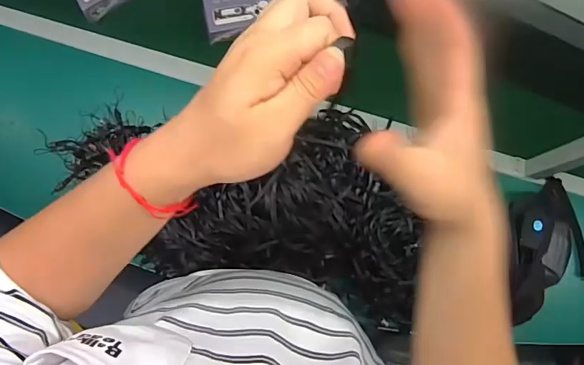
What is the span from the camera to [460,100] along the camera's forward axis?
0.267 m

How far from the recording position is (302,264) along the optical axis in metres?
0.708

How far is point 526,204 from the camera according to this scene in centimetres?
80.6

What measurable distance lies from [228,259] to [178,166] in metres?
0.457

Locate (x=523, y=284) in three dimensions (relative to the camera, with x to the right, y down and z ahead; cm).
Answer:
(45.6, 22.4, 78.1)

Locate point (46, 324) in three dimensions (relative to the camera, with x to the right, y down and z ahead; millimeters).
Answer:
(-189, 123, 298)

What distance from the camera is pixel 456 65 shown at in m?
0.260

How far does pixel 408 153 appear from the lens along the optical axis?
0.849ft

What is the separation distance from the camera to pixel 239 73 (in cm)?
23.7

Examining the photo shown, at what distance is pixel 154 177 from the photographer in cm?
26.2

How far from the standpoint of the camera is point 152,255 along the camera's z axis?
0.731m

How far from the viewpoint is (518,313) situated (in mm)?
782

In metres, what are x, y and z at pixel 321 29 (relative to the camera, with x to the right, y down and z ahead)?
(0.017, -0.087, 0.241)
